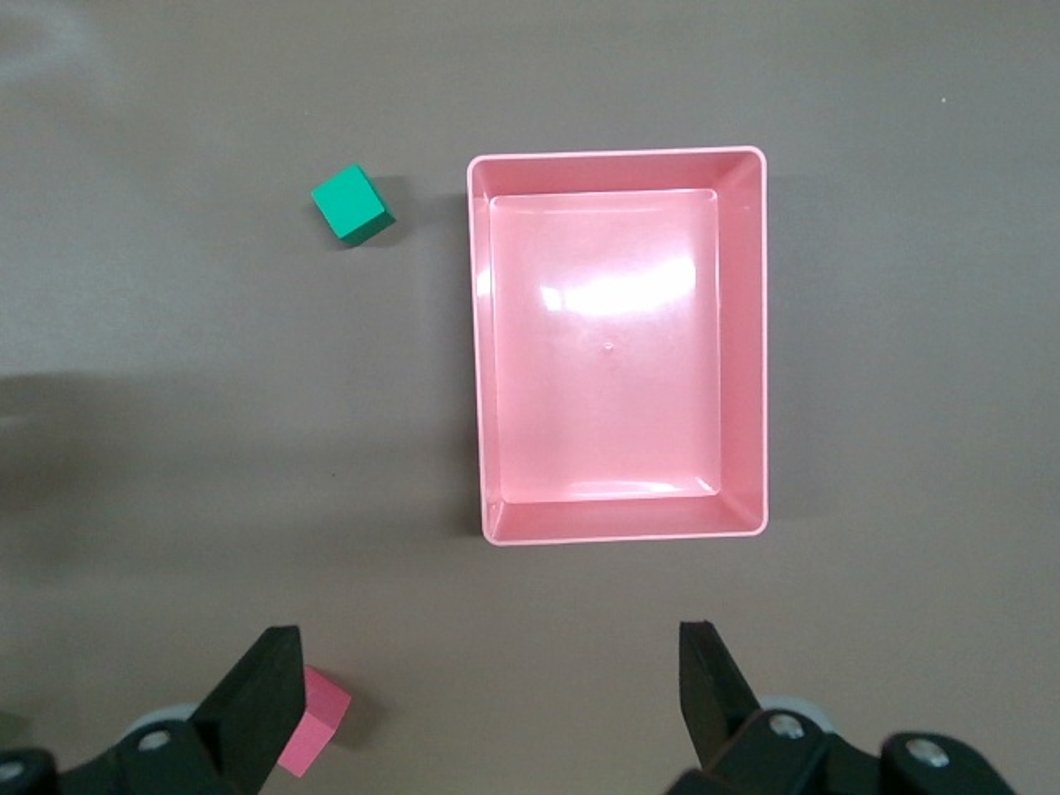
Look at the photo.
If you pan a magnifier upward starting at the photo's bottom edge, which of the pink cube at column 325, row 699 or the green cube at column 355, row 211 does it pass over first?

the pink cube

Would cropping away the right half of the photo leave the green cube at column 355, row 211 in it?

yes

